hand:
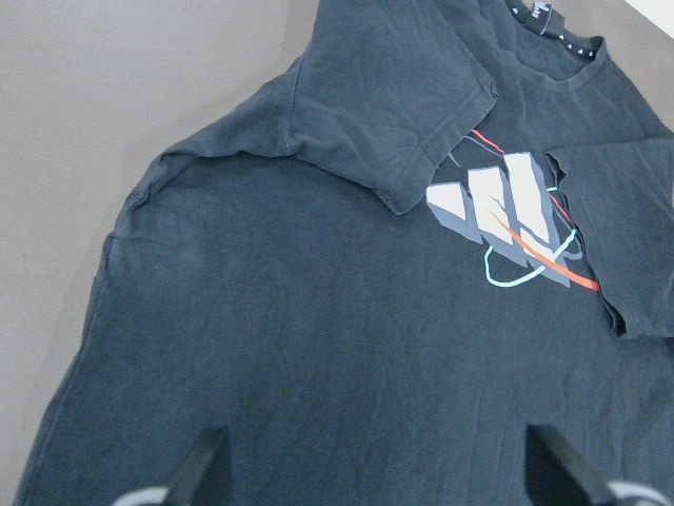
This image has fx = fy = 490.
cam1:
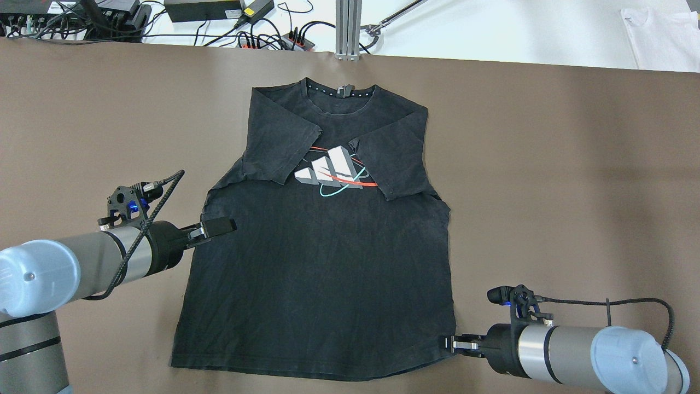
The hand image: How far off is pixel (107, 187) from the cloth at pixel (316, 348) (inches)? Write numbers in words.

Six inches

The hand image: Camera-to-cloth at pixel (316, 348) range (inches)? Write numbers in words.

Thirteen inches

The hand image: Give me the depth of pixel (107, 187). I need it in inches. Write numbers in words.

Eleven inches

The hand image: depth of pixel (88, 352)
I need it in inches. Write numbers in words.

Ten inches

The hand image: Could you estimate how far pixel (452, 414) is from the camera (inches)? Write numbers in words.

Fourteen inches

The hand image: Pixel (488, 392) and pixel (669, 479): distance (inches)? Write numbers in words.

Nine inches

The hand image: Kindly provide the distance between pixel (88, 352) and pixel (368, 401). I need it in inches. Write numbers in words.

Seven inches

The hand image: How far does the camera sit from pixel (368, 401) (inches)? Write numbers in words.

Thirteen inches

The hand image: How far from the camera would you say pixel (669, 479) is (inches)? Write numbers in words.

Seventeen inches

